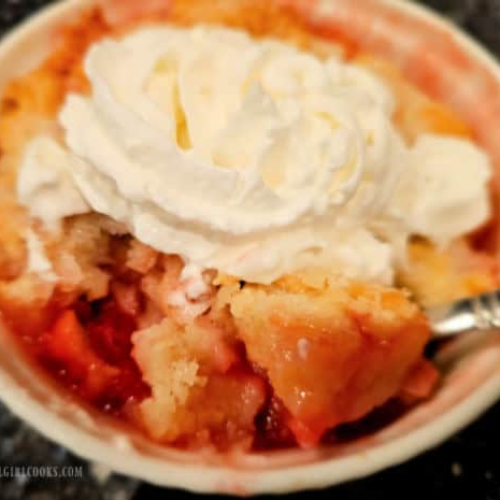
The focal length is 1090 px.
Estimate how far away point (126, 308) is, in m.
0.228
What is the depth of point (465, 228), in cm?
25.7
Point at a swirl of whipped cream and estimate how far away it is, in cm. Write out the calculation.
Location: (238, 153)
Opposite edges: (63, 108), (486, 214)
Apparent size = sqrt((486 - 63)**2 + (214 - 108)**2) = 436 px
Real size ~ 9.0 cm
Depth = focal length * real size / apparent size = 1090 * 9.0 / 436 = 22.5 cm
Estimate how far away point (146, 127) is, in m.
0.221
